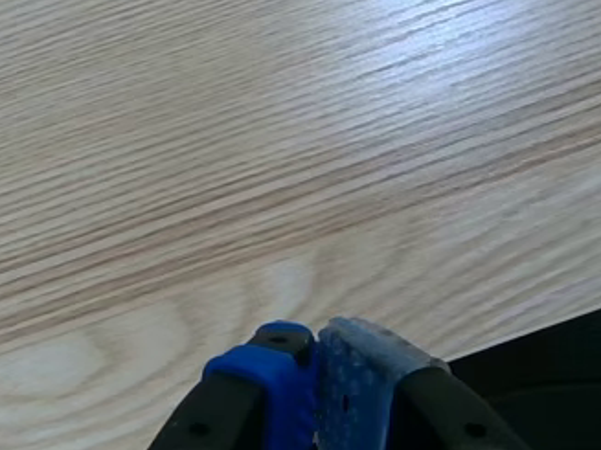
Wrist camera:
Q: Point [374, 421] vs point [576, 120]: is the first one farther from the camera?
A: No
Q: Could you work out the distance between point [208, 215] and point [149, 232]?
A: Around 14 millimetres
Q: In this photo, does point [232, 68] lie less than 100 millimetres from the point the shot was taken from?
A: No
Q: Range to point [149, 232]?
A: Around 171 millimetres
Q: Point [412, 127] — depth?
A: Around 179 millimetres
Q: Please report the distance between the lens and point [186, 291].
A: Around 168 millimetres
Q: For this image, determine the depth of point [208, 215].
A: Around 172 millimetres
